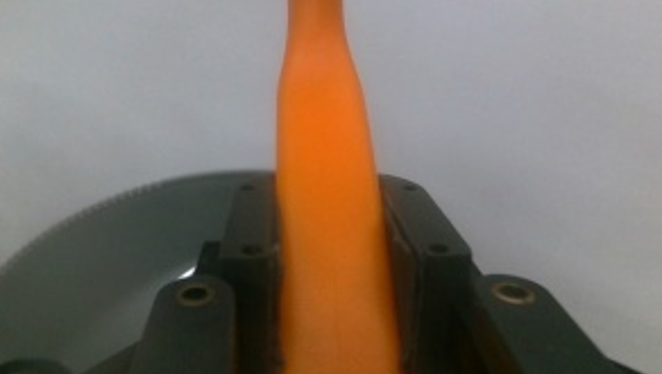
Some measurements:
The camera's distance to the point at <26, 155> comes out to 23 cm.
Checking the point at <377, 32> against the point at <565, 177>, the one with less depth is the point at <565, 177>.
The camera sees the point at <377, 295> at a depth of 9 cm.
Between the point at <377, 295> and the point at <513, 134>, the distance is 16 cm.
